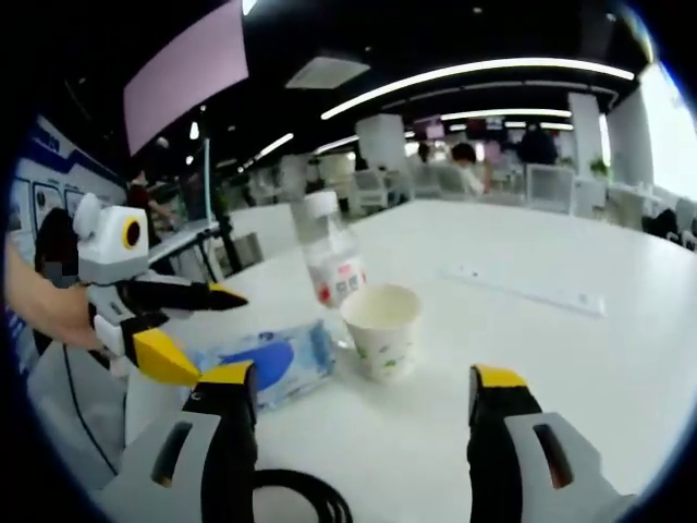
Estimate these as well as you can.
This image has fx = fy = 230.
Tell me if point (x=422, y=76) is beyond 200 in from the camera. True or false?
false

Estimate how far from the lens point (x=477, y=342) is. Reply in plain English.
In this image, the depth of point (x=477, y=342) is roughly 9.0 in.

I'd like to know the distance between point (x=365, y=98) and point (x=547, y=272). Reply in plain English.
As the crow flies, point (x=365, y=98) to point (x=547, y=272) is 187.0 in.

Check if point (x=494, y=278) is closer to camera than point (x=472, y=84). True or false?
true

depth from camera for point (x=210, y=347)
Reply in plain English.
Measured from the camera, point (x=210, y=347) is 11.6 in away.

